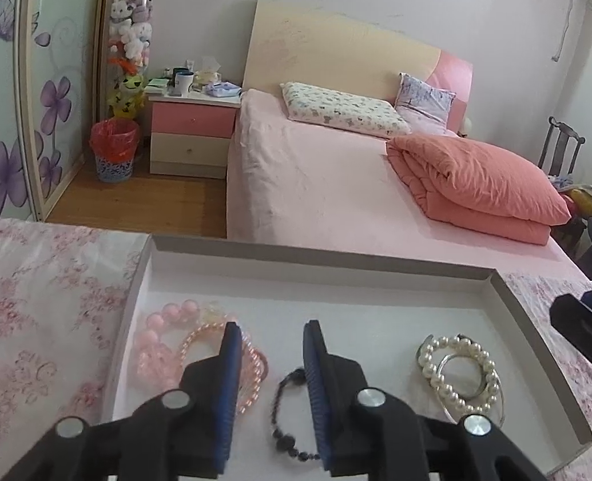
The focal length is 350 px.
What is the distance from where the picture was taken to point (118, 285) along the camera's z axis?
236 mm

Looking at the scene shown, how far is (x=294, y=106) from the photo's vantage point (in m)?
1.60

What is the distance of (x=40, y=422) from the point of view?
13.7 cm

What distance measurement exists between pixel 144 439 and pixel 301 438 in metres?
0.14

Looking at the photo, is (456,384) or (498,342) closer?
(456,384)

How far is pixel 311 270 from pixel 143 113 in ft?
6.00

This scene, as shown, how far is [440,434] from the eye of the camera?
2.70 inches

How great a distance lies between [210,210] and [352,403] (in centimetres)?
164.6

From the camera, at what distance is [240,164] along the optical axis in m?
1.32

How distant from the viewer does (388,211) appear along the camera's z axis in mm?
1123

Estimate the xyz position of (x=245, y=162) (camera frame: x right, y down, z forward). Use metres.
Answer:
(-0.187, -0.292, 1.275)

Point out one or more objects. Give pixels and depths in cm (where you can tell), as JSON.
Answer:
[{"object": "shallow white tray", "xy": [520, 320], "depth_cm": 27.6}, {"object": "black bead bracelet", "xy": [285, 424]}]

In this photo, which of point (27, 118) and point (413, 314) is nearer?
point (413, 314)

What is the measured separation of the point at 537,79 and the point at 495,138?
2.227 feet

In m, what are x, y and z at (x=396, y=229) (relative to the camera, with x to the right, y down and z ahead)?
(0.307, -0.035, 1.041)

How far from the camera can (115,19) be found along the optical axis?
1.37 meters

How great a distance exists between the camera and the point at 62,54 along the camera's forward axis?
1176 mm
